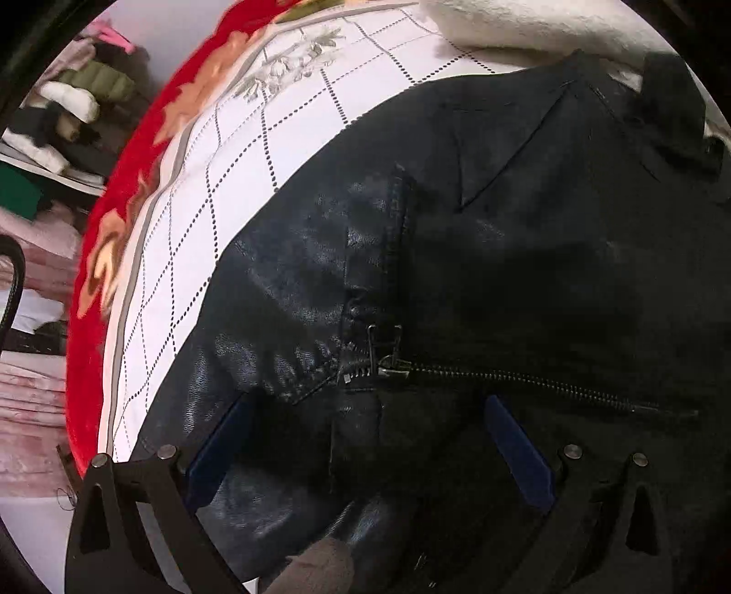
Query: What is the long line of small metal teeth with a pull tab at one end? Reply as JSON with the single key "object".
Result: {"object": "zipper"}
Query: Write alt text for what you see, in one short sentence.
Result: A dark leather-look jacket lies spread out on a bed below a two-fingered gripper.
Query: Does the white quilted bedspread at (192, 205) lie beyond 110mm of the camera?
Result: yes
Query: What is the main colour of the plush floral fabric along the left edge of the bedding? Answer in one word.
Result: Red
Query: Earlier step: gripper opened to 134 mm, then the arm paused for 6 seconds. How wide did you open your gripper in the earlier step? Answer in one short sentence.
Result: I opened my gripper to 134 mm.
